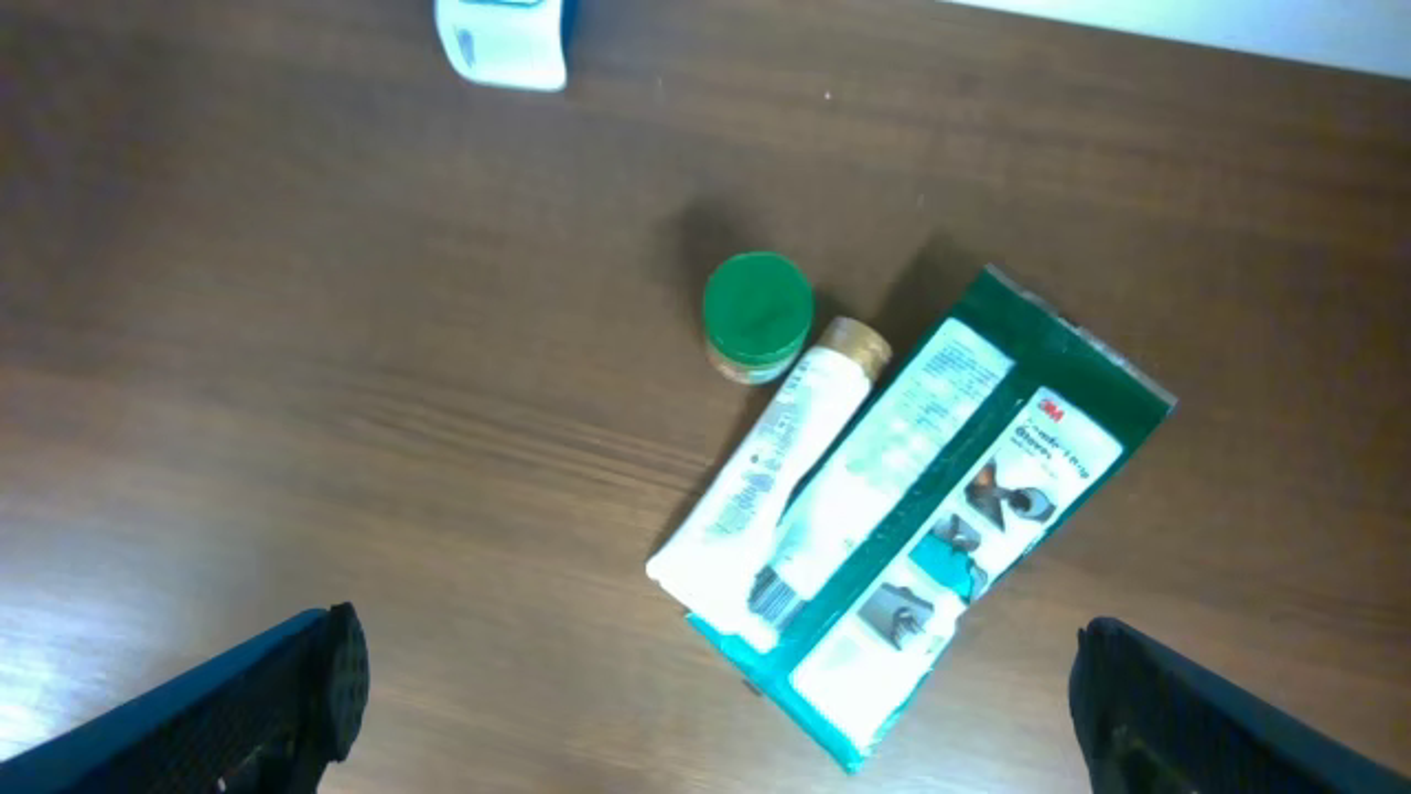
Which sideways nudge to the green packet located at (1017, 411) is the risky one with the green-lidded jar nearby, right or left from the camera's view?
A: right
B: left
B: left
If objects are stored in an array ordered by image column, with index 0 at the left, which gets the last index: the green-lidded jar or the green packet located at (1017, 411)?
A: the green packet
B: the green-lidded jar
A: the green packet
